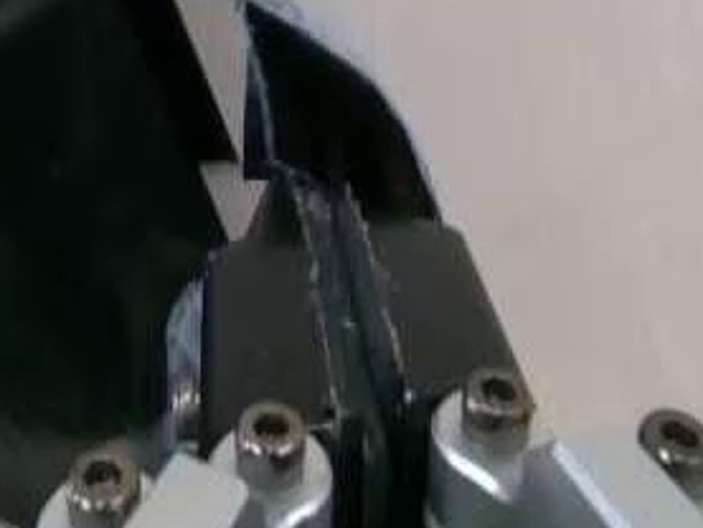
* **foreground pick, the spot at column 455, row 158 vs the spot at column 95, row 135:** the spot at column 95, row 135
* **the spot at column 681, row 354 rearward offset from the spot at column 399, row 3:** 6.0 cm
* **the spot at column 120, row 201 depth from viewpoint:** 36.1 cm
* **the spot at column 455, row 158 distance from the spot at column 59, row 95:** 18.7 cm
